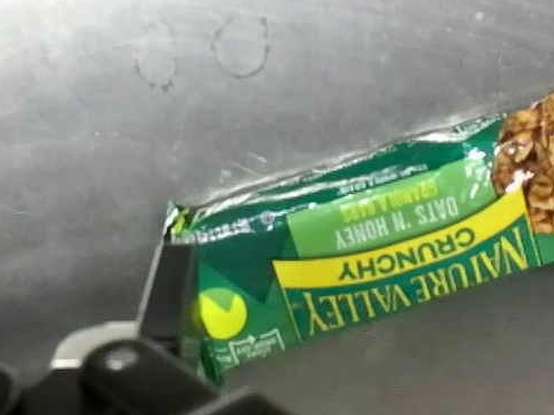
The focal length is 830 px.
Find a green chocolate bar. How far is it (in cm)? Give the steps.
Location: (512, 193)
Edges: (385, 146), (434, 299)
Apparent size = √((434 - 385)² + (299 - 146)²) = 161 px
Physical size ≈ 4.2 cm
Distance = focal length × physical size / apparent size = 830 × 4.2 / 161 = 21.7 cm
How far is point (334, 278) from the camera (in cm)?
21.5
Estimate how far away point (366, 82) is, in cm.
22.9
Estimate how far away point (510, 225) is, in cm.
21.3
